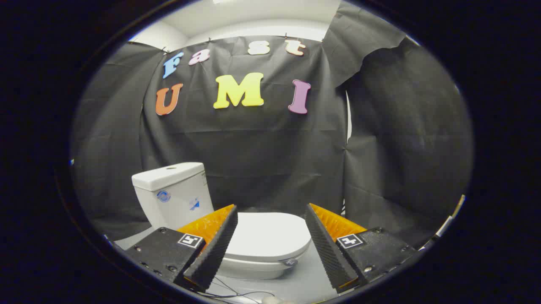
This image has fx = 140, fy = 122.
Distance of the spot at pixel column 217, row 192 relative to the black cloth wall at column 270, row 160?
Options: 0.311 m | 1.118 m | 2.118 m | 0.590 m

0.590 m

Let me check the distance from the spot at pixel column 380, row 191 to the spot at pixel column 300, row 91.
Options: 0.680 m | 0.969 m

0.969 m

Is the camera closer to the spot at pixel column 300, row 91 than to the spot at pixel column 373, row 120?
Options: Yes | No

No

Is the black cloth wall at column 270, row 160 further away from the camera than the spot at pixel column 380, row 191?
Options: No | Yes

Yes

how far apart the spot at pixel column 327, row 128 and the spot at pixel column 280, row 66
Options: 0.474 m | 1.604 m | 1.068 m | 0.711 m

0.711 m

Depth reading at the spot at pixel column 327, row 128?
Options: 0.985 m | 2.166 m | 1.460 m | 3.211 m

0.985 m

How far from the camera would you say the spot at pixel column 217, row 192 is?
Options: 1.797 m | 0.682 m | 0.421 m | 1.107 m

1.107 m

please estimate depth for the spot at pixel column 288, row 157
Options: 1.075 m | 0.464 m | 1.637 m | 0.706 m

1.075 m

